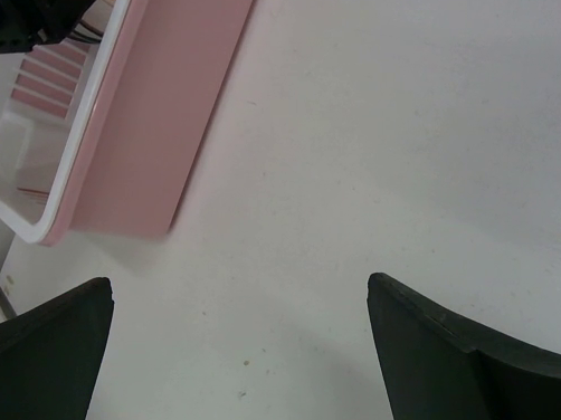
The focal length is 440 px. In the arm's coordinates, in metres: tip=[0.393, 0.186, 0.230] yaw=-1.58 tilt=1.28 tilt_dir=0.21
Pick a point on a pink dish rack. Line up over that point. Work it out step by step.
Pink dish rack: pixel (79, 137)
Going straight down, the gripper lands at: (426, 330)
Gap right in the image ≈ -0.204 m
Gap up in the image ≈ 0.155 m
Image right, in the arm's axes = (cos(yaw), sin(yaw)) = (cos(-1.58), sin(-1.58)) = (-0.009, -1.000)
Image up, in the arm's axes = (-sin(yaw), cos(yaw)) = (1.000, -0.009)
Move = gap right × image right + gap up × image up = -0.204 × (-0.009, -1.000) + 0.155 × (1.000, -0.009) = (0.157, 0.203) m
Goal = tip + move = (0.393, 0.186) + (0.157, 0.203) = (0.550, 0.389) m
Distance to move = √(0.157² + 0.203²) = 0.257 m
Lined up before moving (within 0.02 m)? 0.257 ≥ 0.02, so no
